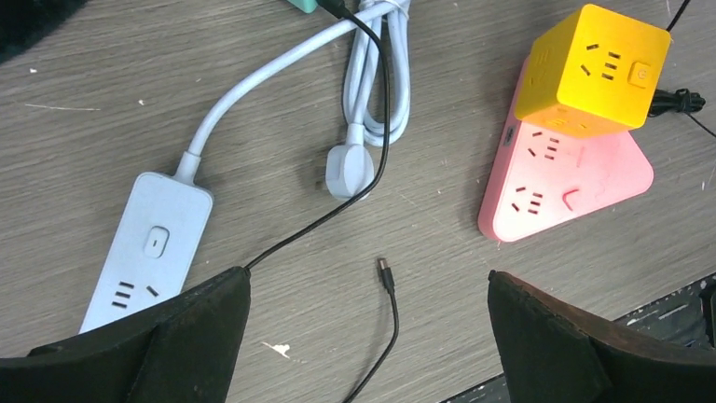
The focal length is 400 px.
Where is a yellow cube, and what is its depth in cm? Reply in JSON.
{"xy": [598, 55], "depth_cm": 23.2}
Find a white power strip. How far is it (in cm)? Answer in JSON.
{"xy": [167, 209], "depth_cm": 23.3}
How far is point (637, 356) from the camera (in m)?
0.065
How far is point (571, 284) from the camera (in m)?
0.364
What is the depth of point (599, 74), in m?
0.233
